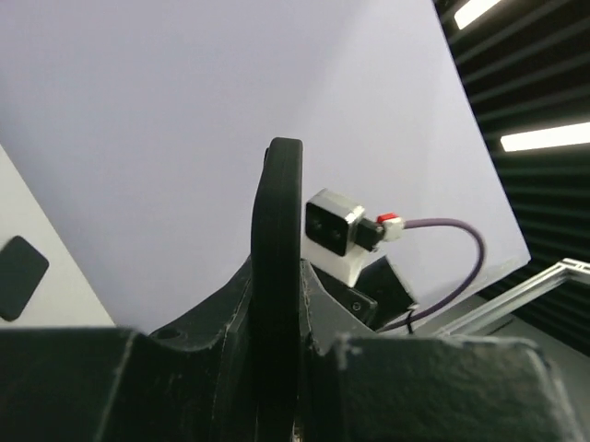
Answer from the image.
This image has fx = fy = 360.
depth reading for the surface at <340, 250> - 30 cm
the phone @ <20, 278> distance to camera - 54 cm
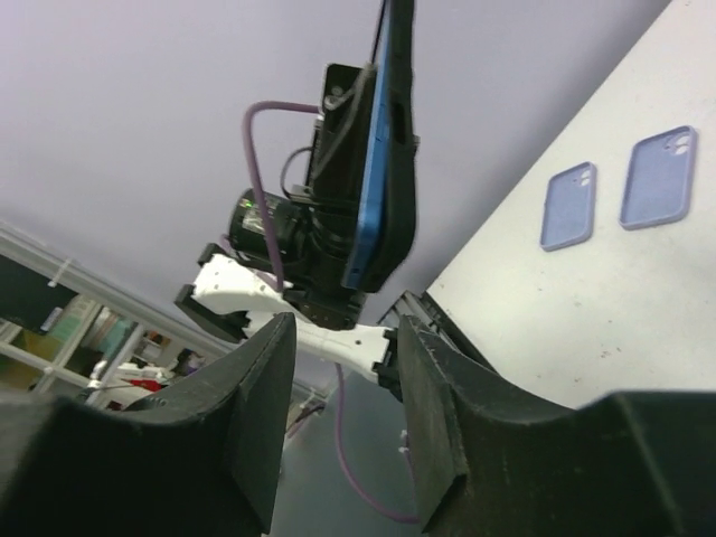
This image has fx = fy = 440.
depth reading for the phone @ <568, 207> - 66 cm
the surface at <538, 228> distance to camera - 69 cm
